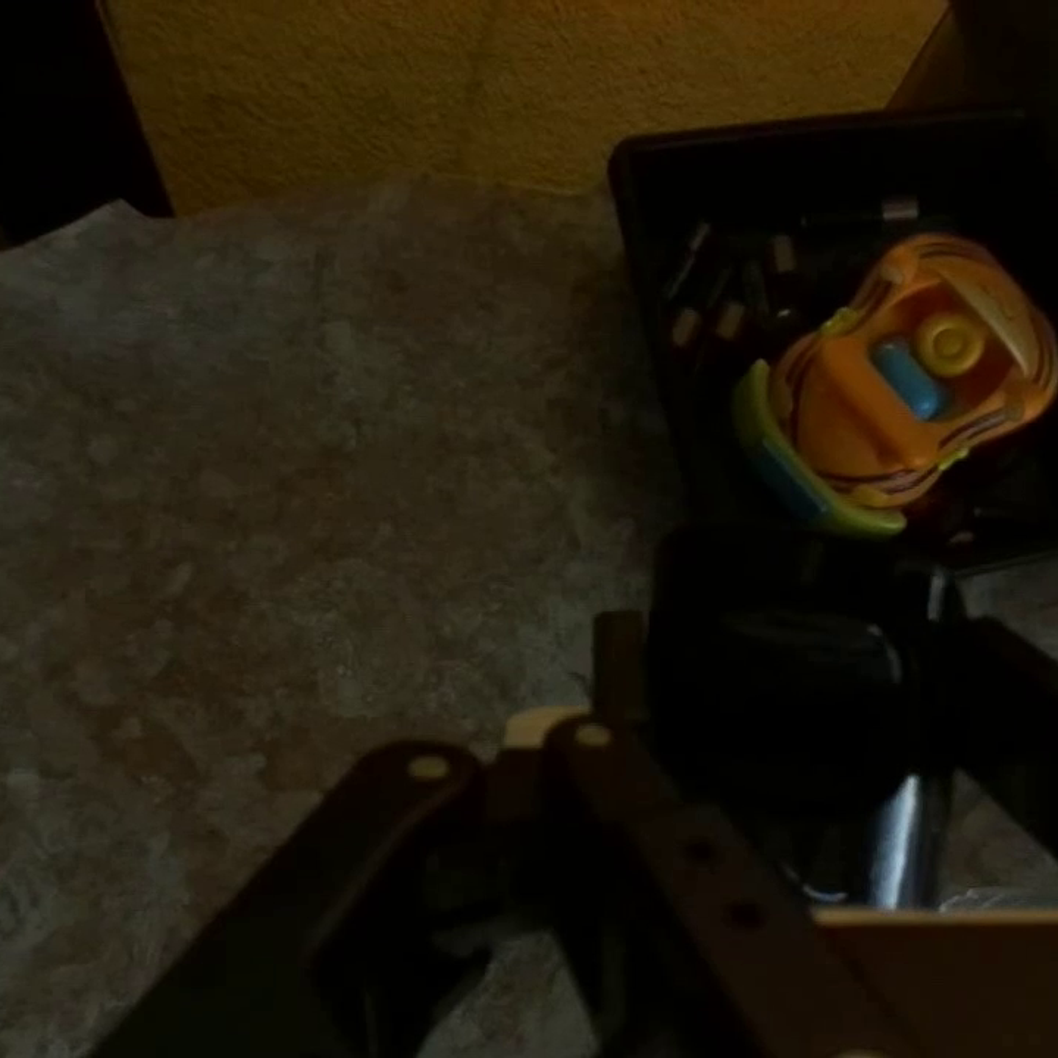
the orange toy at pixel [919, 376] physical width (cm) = 6
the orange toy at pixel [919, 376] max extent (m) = 0.11
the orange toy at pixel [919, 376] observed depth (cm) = 34
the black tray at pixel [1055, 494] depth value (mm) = 383
